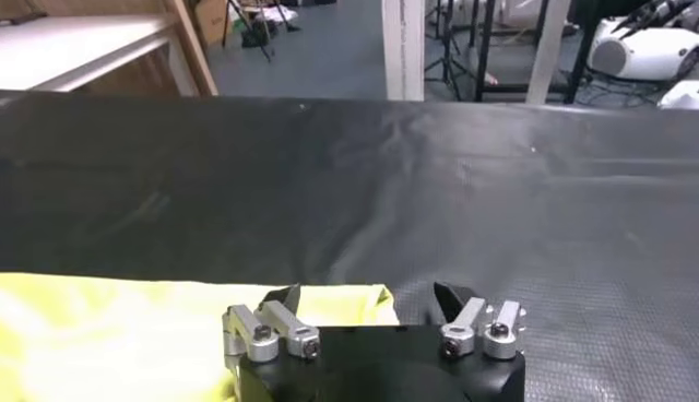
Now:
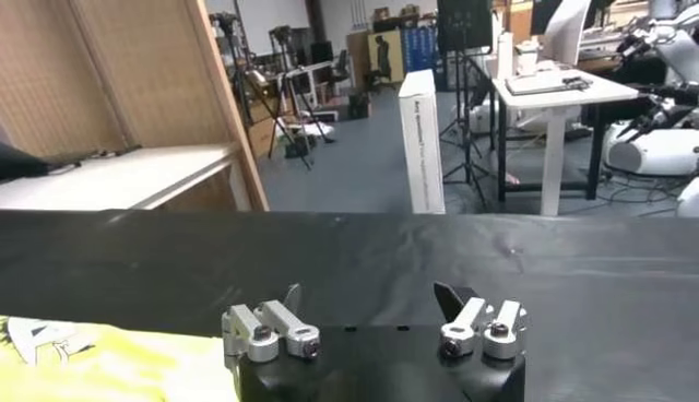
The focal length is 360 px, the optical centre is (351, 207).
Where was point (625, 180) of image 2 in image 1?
[604, 84]
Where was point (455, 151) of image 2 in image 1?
[434, 44]
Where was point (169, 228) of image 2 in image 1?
[80, 116]
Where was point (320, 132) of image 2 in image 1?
[282, 18]
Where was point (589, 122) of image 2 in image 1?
[575, 19]
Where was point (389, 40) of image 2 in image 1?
out of view
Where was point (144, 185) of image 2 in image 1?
[52, 62]
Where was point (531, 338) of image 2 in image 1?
[564, 262]
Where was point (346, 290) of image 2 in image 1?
[315, 196]
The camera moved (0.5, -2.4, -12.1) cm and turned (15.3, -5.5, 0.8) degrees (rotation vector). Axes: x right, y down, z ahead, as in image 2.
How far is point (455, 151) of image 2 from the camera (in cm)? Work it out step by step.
In image 1: (434, 44)
Lens distortion: small
Without the rotation = (434, 44) rotated by (-15.3, 5.5, -0.8) degrees = (462, 146)
Parallax in x = 462 - 455 = 7 px, too small to triangulate
Estimated depth ≈ 338.4 cm
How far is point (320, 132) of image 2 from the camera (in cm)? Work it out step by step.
In image 1: (282, 18)
Lens distortion: small
Without the rotation = (282, 18) rotated by (-15.3, 5.5, -0.8) degrees = (320, 130)
Parallax in y = 130 - 132 = -2 px, too small to triangulate
Estimated depth ≈ 445.3 cm
